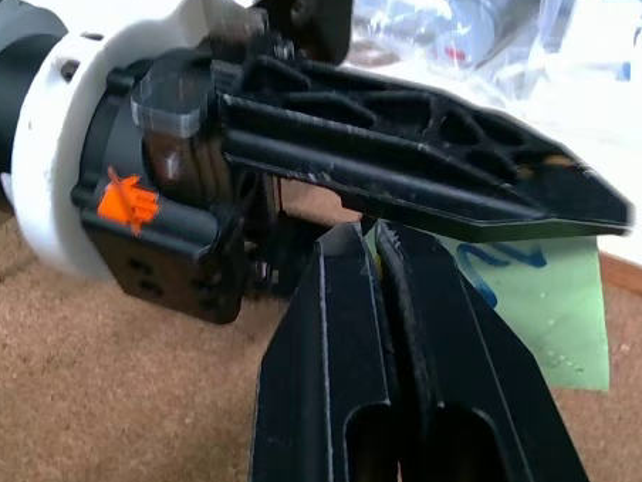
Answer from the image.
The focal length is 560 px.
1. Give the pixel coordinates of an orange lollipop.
Not in the image
